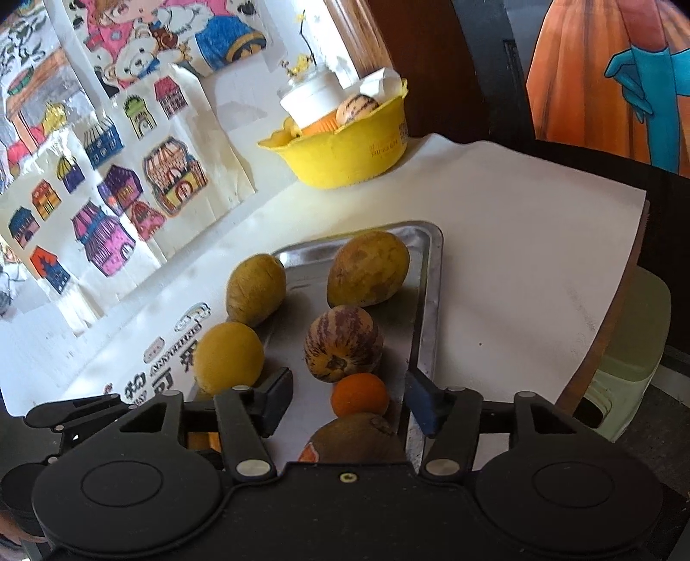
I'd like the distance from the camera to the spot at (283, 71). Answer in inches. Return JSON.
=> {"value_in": 16.7}
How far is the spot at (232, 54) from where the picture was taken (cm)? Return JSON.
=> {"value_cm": 36.7}
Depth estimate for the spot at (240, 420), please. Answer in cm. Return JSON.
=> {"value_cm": 7.0}
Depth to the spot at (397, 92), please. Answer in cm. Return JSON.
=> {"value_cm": 36.3}
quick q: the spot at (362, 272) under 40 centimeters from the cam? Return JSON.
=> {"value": true}
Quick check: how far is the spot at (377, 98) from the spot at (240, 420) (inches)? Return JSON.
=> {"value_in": 15.6}
